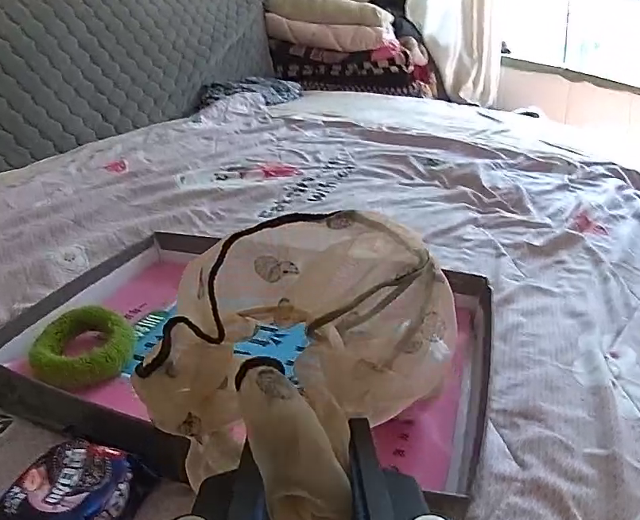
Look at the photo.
- If you measured from the camera, would point (320, 351) or point (558, 423) be closer?
- point (320, 351)
- If you measured from the camera, would point (479, 325) or point (492, 22) be closer?
- point (479, 325)
- If you measured from the camera, would point (111, 341) or point (446, 230) be closer?
- point (111, 341)
- Range to point (498, 35)?
- 238.5 centimeters
- what's the real distance point (446, 230) to point (498, 35)
- 237.6 centimeters
